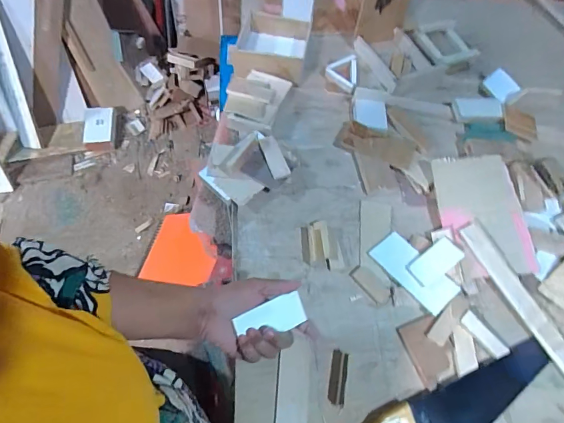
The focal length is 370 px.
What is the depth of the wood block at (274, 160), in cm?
66.2
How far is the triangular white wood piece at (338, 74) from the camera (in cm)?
79.8
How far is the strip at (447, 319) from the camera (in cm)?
56.3
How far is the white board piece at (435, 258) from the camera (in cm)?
59.6
